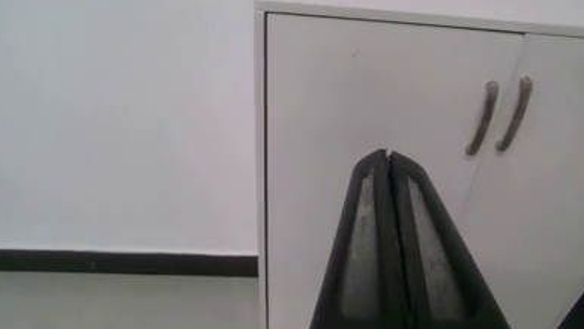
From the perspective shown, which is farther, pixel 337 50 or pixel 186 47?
pixel 186 47

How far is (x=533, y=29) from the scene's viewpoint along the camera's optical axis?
42.0cm

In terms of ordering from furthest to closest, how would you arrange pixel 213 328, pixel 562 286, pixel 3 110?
pixel 213 328
pixel 3 110
pixel 562 286

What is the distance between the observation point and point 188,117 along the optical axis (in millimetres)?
814

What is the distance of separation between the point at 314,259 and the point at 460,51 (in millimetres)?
316

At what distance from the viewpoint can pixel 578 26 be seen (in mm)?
422

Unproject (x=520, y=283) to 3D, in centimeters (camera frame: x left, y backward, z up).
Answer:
(-32.9, -66.9, -17.1)

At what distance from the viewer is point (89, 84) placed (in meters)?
0.786

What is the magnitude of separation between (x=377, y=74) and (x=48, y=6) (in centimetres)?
49.9

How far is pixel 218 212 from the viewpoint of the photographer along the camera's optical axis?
0.956m

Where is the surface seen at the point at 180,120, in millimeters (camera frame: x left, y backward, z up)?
(176, -819, 70)

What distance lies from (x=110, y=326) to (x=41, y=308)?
146 millimetres

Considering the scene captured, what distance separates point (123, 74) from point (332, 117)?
421 mm

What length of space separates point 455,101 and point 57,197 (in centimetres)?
76.4

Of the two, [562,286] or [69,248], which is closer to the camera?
[562,286]

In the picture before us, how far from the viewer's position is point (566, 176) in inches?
21.12

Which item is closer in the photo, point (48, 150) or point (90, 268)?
point (48, 150)

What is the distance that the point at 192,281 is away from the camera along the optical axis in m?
1.062

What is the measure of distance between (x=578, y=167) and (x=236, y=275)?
740 mm

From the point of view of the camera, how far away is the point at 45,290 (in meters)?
1.045

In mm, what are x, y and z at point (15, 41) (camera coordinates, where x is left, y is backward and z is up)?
(386, -744, 172)

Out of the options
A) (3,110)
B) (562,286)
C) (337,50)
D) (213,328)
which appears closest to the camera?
(337,50)

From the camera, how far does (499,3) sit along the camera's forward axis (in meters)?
0.440
